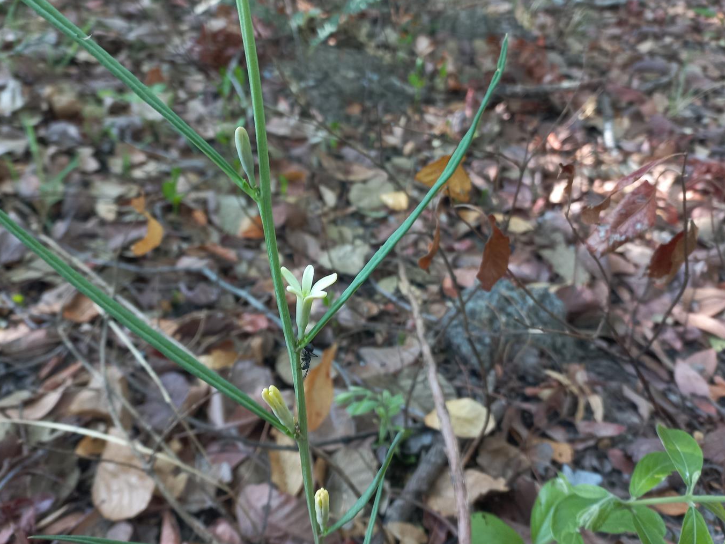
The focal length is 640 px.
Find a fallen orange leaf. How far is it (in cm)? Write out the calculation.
Pixel: (319, 390)
Opposite edges: (312, 429), (329, 346)
Span in the image = √((329 − 312)² + (429 − 346)²) = 85 px
True span ≈ 4.9 cm
Distance = focal length × true span ÷ span in the image = 640 × 4.9 ÷ 85 = 36.9 cm
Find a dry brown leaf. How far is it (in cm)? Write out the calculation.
Pixel: (121, 482)
Opposite edges: (117, 428), (124, 519)
Span in the image = √((124 − 117)² + (519 − 428)²) = 91 px
True span ≈ 5.2 cm
Distance = focal length × true span ÷ span in the image = 640 × 5.2 ÷ 91 = 36.6 cm
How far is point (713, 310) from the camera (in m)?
0.49
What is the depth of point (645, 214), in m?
0.30
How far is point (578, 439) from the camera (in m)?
0.40
